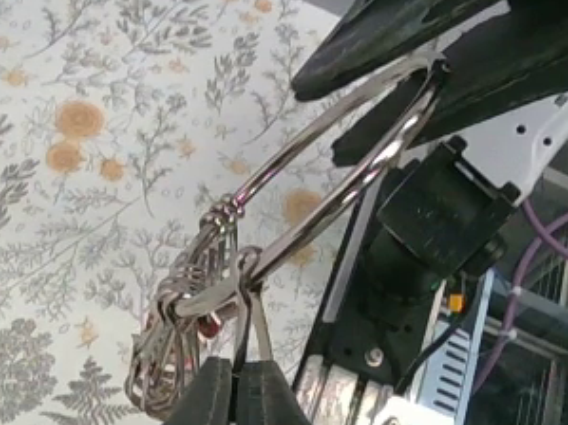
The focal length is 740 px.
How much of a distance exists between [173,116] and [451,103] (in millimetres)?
510

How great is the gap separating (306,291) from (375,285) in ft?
0.179

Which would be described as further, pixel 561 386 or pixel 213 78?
pixel 213 78

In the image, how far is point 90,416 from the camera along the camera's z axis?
493mm

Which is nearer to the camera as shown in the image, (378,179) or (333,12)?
(378,179)

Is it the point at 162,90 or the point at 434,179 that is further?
the point at 162,90

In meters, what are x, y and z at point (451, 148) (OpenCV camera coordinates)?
(0.108, -0.041, 0.492)

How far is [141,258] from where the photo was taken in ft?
1.862

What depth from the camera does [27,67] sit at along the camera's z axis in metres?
0.636

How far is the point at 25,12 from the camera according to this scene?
2.191 ft

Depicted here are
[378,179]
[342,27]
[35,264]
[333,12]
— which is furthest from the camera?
[333,12]

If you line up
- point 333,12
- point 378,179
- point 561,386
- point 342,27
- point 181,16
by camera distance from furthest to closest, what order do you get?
point 333,12, point 181,16, point 378,179, point 561,386, point 342,27

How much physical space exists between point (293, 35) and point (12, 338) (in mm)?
403

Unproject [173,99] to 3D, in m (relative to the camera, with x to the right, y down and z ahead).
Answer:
(-0.097, -0.099, 0.658)

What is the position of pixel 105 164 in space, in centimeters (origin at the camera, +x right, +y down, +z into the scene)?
(-14.6, -3.9, 60.4)

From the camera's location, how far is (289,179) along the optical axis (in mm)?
644

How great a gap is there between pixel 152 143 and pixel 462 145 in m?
0.264

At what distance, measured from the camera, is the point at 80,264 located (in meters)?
0.551

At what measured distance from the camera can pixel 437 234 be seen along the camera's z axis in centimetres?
49.6

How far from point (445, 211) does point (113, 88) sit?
1.040ft

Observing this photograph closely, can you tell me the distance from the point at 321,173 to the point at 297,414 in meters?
0.555

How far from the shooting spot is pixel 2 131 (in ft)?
1.953

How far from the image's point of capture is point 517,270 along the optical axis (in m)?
0.657
